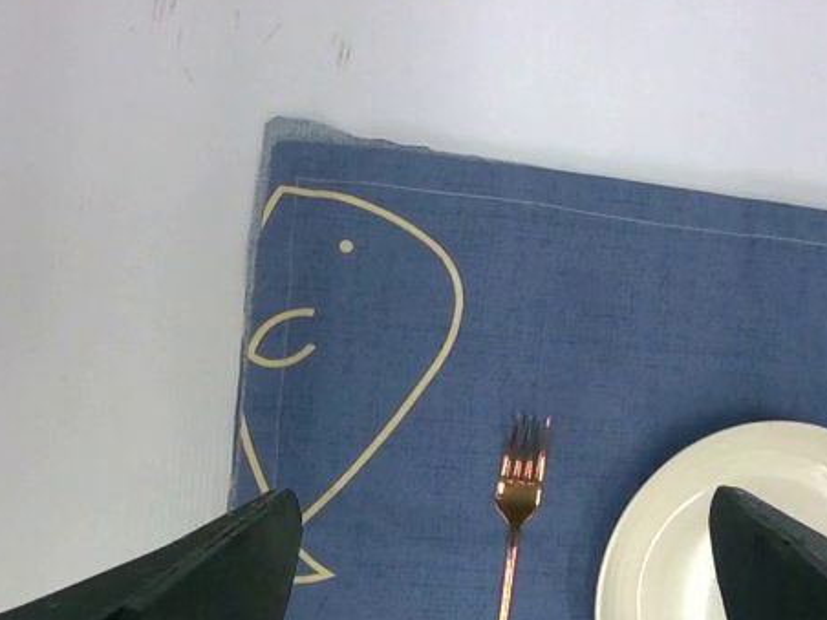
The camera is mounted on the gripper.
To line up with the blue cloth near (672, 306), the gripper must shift right.
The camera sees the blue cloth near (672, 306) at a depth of 392 mm.
